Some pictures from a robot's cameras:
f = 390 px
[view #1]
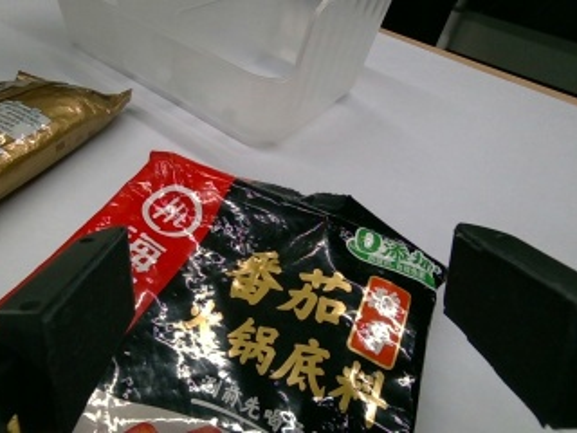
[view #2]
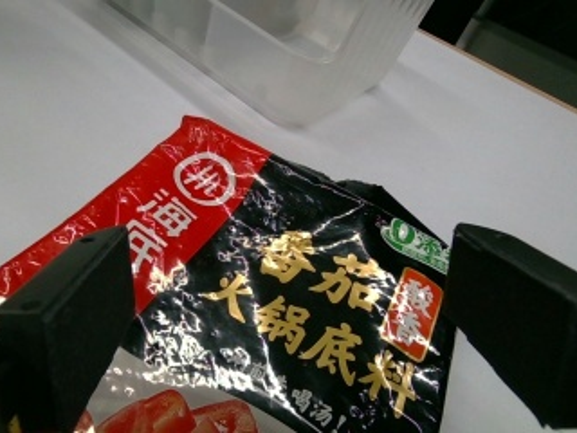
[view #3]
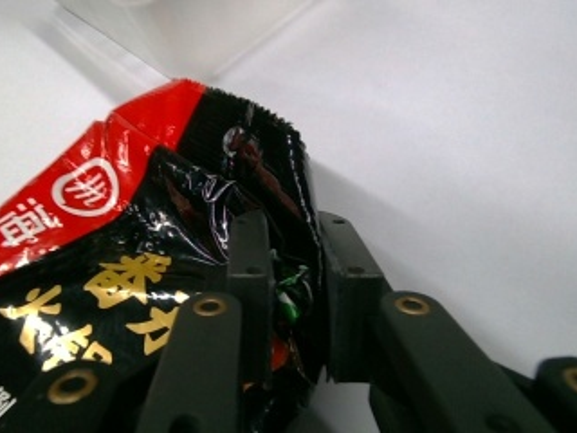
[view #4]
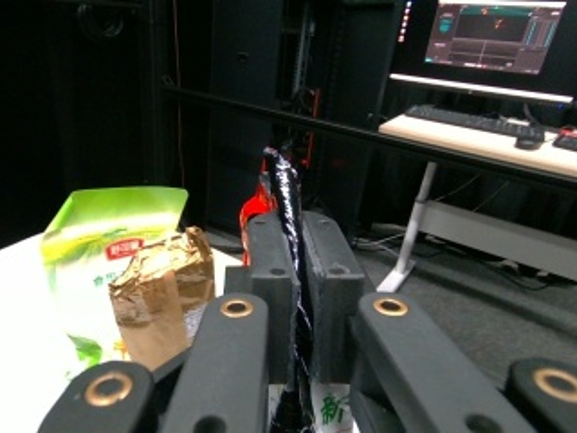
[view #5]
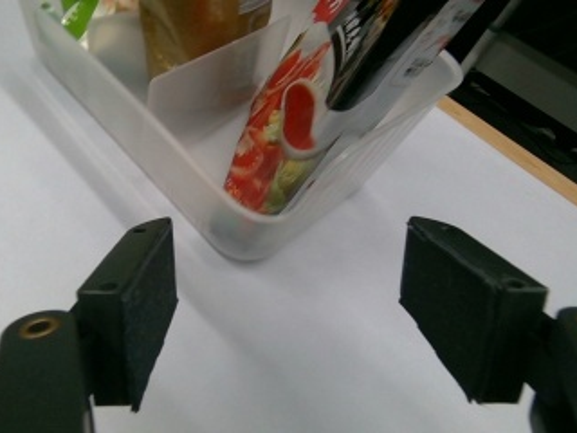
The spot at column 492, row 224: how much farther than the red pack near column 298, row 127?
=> 0.145 m
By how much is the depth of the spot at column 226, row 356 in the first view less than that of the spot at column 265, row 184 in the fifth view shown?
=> 0.034 m
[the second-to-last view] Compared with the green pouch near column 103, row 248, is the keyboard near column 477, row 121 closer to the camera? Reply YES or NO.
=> NO
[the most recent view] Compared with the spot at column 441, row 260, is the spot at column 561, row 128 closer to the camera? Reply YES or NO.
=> NO
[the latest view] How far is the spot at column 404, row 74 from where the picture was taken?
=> 0.127 m
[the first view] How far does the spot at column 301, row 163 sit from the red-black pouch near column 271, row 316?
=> 0.133 m
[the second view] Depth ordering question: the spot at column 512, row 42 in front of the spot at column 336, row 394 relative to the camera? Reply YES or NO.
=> NO
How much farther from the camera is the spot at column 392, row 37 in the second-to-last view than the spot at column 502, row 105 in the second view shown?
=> 1.111 m
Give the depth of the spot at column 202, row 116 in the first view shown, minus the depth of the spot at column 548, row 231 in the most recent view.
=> -0.046 m
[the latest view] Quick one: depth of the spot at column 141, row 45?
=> 0.221 m
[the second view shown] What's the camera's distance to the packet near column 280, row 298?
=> 0.140 m
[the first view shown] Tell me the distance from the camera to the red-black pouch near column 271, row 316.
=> 0.143 m
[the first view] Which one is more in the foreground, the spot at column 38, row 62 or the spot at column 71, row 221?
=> The spot at column 71, row 221
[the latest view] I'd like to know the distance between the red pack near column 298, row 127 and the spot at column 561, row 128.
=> 2.059 m
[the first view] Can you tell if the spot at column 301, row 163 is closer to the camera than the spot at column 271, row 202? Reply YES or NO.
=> NO
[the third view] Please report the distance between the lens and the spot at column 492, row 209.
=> 0.134 m
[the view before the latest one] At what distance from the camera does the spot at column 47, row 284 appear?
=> 0.317 m
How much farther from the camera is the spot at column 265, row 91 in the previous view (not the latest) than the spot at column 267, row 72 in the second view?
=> 1.365 m
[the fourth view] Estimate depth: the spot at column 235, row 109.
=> 1.325 m
